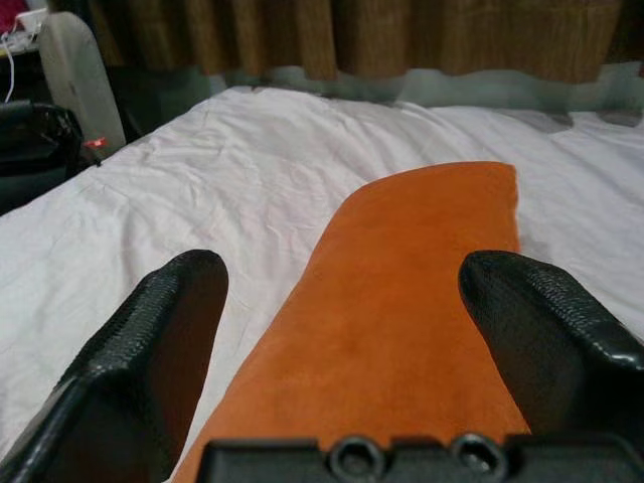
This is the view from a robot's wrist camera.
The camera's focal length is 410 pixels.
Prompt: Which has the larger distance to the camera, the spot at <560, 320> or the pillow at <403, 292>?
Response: That would be the pillow at <403, 292>.

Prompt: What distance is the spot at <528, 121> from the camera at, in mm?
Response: About 856 mm from the camera.

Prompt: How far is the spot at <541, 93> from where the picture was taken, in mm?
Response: The depth is 897 mm.

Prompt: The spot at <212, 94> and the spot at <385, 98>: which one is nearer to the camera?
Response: Going with the spot at <385, 98>.

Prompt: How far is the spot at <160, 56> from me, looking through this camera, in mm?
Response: 1161 mm.

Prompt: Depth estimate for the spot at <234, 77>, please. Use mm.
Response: Approximately 1154 mm.

